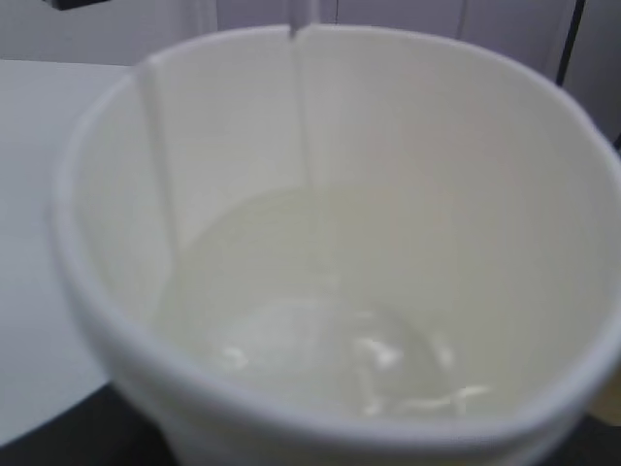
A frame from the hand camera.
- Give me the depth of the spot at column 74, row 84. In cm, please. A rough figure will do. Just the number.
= 53
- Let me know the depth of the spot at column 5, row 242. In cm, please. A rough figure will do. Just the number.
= 31
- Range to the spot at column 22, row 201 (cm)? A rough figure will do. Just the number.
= 34
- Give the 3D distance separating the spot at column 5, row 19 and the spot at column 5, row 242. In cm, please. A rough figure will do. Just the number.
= 46
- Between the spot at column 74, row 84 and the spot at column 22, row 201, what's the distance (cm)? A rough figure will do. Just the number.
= 23
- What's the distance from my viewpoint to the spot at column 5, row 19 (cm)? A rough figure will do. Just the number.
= 62
